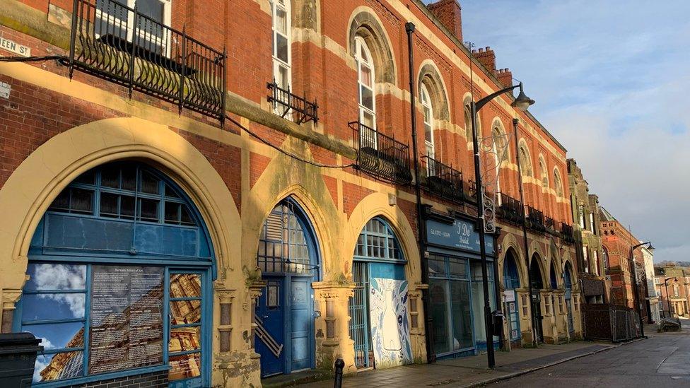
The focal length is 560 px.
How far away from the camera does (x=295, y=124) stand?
11.7 m

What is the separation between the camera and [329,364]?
11586 mm

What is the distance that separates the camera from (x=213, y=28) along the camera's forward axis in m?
10.1

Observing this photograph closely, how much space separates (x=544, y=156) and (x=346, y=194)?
2236 cm

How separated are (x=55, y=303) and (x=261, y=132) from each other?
191 inches

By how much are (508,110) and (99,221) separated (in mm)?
22265

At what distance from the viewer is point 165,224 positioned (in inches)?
352

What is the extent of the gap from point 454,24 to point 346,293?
14795 millimetres

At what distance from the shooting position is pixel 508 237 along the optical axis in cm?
2311

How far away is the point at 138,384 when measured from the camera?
814 cm

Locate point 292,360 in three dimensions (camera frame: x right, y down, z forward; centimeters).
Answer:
(-106, 333, 1124)

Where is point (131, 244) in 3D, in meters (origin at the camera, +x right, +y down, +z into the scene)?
(-3.17, 0.76, 8.33)

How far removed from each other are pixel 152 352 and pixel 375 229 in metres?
7.39

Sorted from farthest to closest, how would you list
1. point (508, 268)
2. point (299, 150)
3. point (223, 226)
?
1. point (508, 268)
2. point (299, 150)
3. point (223, 226)

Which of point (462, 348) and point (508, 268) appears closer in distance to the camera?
point (462, 348)

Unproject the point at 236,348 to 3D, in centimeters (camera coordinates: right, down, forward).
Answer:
(-181, 257, 937)

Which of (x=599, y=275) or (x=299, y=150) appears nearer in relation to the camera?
(x=299, y=150)

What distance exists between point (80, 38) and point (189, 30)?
2.33 meters

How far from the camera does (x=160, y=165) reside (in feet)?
28.7

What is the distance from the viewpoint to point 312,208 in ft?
39.0

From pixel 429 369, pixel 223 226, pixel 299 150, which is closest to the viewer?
pixel 223 226

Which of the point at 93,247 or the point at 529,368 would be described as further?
the point at 529,368

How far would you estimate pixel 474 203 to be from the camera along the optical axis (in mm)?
19984
